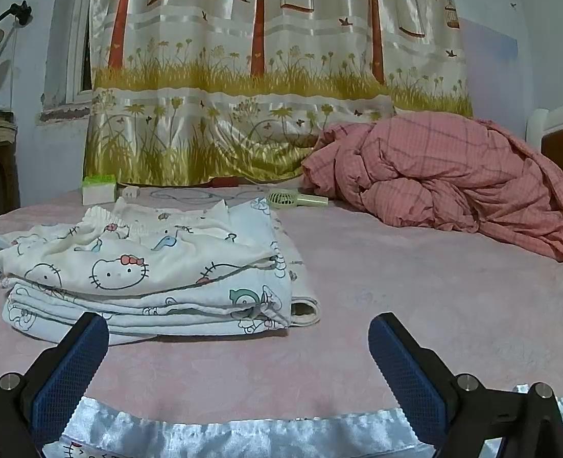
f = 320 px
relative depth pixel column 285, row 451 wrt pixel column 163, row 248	-10.8 centimetres
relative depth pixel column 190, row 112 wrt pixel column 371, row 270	47.0 centimetres
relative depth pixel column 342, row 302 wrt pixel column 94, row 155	-52.9 centimetres
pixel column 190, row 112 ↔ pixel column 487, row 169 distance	89.3 centimetres
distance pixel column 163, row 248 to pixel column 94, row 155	84.1 centimetres
